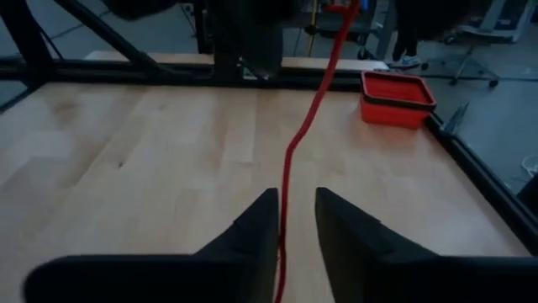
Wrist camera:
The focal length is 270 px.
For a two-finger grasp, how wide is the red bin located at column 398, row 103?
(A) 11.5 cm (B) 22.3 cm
(A)
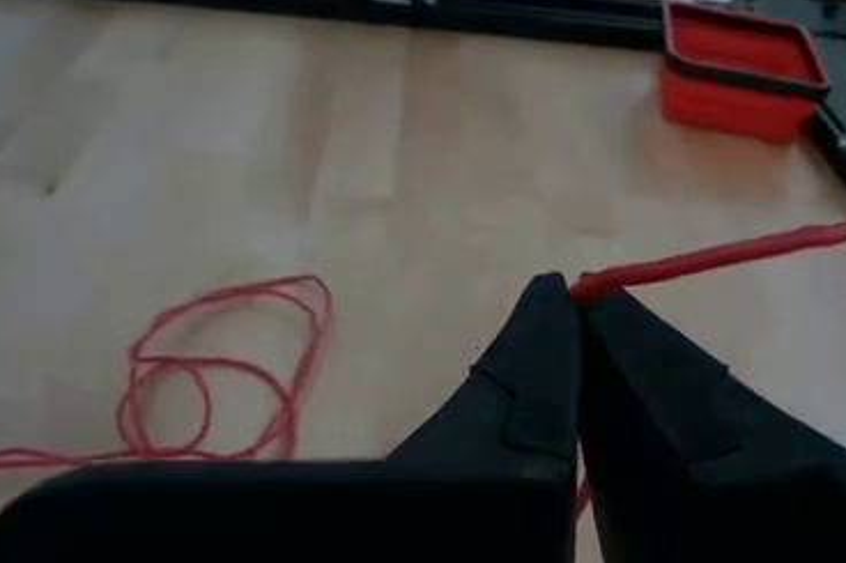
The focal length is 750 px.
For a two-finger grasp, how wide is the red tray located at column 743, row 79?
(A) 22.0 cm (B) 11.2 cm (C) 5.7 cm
(B)
